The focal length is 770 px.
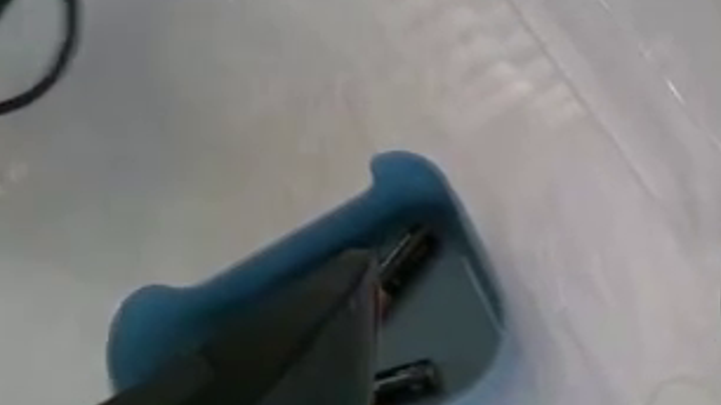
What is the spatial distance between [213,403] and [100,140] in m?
0.419

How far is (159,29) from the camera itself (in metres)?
0.476

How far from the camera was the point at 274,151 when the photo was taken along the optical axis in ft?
1.344

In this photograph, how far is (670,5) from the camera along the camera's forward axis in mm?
349

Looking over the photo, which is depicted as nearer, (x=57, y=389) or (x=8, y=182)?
(x=57, y=389)

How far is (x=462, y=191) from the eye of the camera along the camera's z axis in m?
0.358

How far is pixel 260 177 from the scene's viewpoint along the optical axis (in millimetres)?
407

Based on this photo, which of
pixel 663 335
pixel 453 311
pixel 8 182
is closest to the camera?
pixel 663 335

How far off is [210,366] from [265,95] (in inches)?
14.25

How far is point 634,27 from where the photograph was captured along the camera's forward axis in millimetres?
353

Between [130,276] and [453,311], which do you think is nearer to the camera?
[453,311]

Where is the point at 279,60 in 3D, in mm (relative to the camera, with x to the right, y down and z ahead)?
(-43, -79, 431)

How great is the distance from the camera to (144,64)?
46.9 centimetres

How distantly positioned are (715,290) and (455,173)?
129 mm

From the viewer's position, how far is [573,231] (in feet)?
1.084

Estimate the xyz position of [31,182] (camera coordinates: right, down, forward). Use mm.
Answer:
(-184, -12, 469)

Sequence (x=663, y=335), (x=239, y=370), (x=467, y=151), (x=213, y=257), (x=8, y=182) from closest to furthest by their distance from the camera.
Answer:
(x=239, y=370)
(x=663, y=335)
(x=467, y=151)
(x=213, y=257)
(x=8, y=182)

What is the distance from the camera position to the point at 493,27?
384 mm

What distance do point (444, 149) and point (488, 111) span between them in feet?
0.094

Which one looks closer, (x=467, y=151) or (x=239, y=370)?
(x=239, y=370)

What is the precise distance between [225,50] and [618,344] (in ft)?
0.895

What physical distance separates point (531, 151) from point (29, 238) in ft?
0.922

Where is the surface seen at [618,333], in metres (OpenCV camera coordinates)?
(0.107, 0.054, 0.308)
